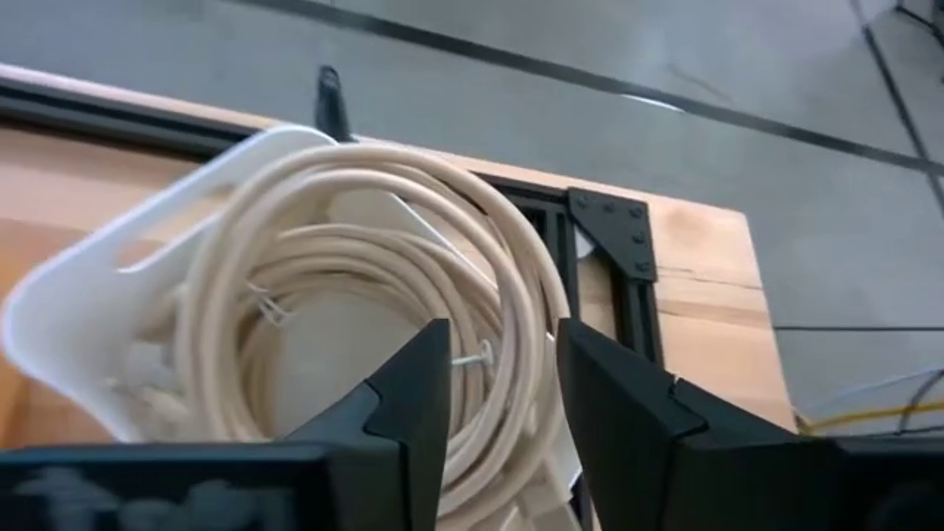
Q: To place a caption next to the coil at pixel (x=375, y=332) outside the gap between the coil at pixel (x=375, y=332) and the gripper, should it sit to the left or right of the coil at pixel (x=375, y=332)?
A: left
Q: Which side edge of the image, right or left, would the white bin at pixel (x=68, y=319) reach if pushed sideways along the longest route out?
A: right
